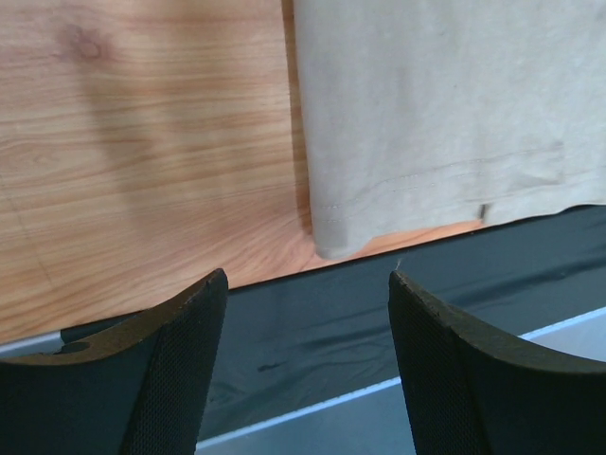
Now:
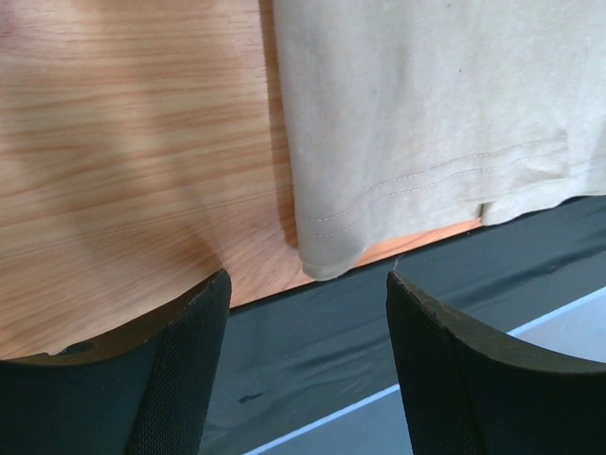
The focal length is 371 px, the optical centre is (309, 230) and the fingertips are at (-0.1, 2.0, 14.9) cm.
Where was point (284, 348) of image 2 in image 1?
[299, 324]
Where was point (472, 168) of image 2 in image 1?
[470, 171]
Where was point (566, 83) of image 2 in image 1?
[559, 99]
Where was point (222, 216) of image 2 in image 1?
[250, 202]
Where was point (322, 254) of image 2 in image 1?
[331, 237]
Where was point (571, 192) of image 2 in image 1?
[574, 200]
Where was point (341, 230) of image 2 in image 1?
[347, 217]
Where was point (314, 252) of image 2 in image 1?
[324, 235]
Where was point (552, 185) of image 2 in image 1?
[551, 191]
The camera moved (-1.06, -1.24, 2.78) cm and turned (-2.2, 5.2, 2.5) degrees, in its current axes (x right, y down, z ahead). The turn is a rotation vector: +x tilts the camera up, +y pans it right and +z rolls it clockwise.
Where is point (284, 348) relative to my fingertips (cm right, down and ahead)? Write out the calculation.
Same point in image 1: (299, 324)
Lens distortion: small
With the camera's turn undone = (299, 324) rotated by (2.2, -5.2, -2.5) degrees = (269, 311)
Disparity in y = 311 - 348 = -37 px
Pixels from centre = 311 - 230 = 81 px
Depth = (focal length · move down - pixels from centre · move ahead) / disparity = (371 · (-1.24) - 81 · 2.78) / (-37) = (-460.04 - 225.18) / (-37) = -685.22 / (-37) = 18.5 cm
Right of the camera = (x - centre x) · depth / focal length = (284 - 309) · 18.5 / 371 = -1.2 cm
Down from the camera = (y - centre y) · depth / focal length = (348 - 230) · 18.5 / 371 = 5.9 cm
Offset = (right, down, depth) - fingertips = (-1.2, 5.9, 18.5) - (-0.1, 2.0, 14.9) = (-1.1, 3.9, 3.6) cm
Would the fingertips close on that exact spot? no
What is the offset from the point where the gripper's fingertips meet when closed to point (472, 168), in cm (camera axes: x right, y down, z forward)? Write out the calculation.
Same point in image 1: (470, 171)
Lens distortion: small
With the camera's turn undone = (470, 171) rotated by (2.2, -5.2, -2.5) degrees = (429, 152)
Disparity in x = 429 - 472 = -43 px
Pixels from centre = 429 - 309 = 120 px
Depth = (focal length · move right - pixels from centre · move ahead) / disparity = (371 · (-1.06) - 120 · 2.78) / (-43) = (-393.26 - 333.6) / (-43) = -726.86 / (-43) = 16.9 cm
Right of the camera = (x - centre x) · depth / focal length = (472 - 309) · 16.9 / 371 = 7.4 cm
Down from the camera = (y - centre y) · depth / focal length = (168 - 230) · 16.9 / 371 = -2.8 cm
Offset = (right, down, depth) - fingertips = (7.4, -2.8, 16.9) - (-0.1, 2.0, 14.9) = (7.5, -4.8, 2.0) cm
Would the fingertips close on that exact spot? no
